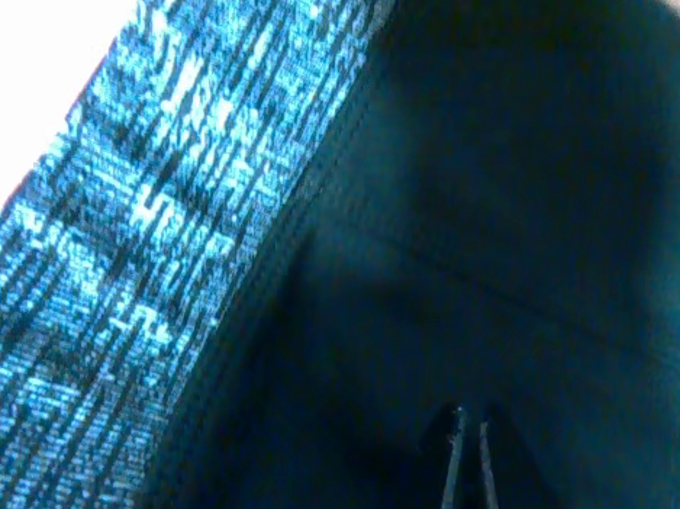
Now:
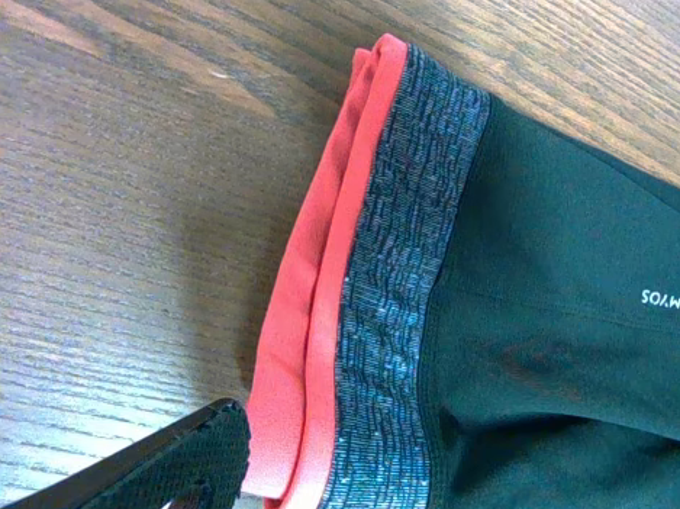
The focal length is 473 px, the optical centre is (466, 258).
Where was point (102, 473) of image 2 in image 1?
on the gripper
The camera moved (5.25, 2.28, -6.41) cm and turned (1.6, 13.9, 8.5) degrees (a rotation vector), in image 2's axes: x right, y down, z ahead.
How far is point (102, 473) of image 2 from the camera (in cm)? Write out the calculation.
Same point in image 1: it moves with the camera, so can't triangulate
Estimated depth: about 6.5 cm
